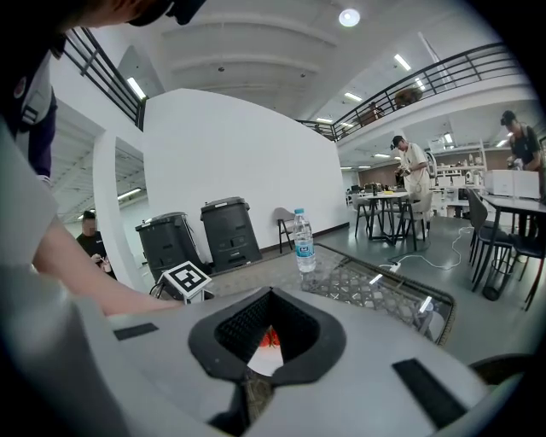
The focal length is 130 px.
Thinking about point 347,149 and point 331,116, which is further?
point 331,116

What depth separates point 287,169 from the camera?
2.228 m

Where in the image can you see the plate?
(267,360)

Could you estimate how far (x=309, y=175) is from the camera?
238.1 centimetres

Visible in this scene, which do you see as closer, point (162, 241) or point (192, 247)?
point (162, 241)

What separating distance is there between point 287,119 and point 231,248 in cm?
253.5

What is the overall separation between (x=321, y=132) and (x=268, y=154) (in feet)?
11.966

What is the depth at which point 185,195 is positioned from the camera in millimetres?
1778

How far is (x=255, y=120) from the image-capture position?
6.391ft

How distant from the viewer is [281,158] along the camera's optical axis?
7.142 ft

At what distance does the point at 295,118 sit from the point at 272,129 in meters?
5.516

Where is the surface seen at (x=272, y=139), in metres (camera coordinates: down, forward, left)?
(-1.512, 2.084, 0.007)

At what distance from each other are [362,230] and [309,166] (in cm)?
167.4

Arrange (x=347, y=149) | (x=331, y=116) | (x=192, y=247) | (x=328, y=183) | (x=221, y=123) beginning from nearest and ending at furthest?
1. (x=192, y=247)
2. (x=221, y=123)
3. (x=328, y=183)
4. (x=347, y=149)
5. (x=331, y=116)

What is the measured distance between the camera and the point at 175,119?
153.4 centimetres

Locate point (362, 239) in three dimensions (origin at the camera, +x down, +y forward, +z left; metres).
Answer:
(0.269, 1.914, -1.501)

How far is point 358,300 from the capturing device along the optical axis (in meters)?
0.266

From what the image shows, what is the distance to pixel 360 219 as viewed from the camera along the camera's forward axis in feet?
10.023
